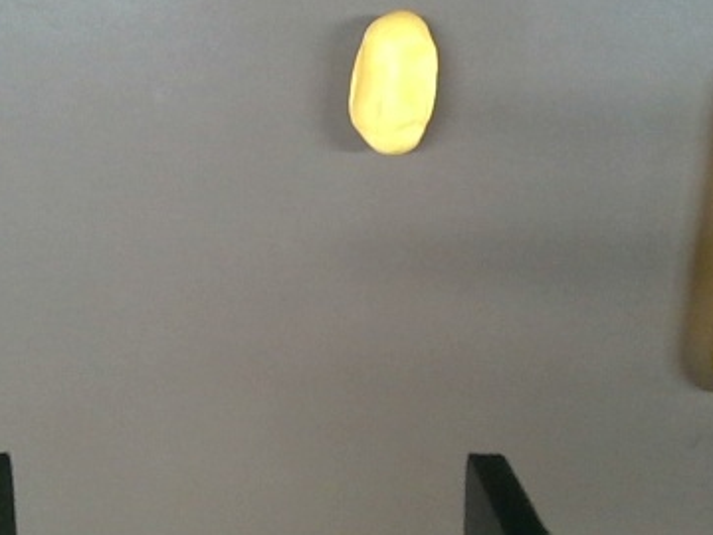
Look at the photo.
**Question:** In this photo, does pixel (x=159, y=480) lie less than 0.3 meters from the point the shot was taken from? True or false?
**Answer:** False.

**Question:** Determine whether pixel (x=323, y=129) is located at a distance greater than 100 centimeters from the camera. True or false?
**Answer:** False.

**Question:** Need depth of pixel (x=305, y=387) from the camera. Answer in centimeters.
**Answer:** 60.1 centimeters.

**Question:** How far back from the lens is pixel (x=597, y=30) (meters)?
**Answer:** 0.533 meters.

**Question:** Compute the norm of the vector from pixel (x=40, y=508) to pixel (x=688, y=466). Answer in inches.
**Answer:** 20.4 inches.

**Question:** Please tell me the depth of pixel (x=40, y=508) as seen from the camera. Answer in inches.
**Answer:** 24.5 inches.

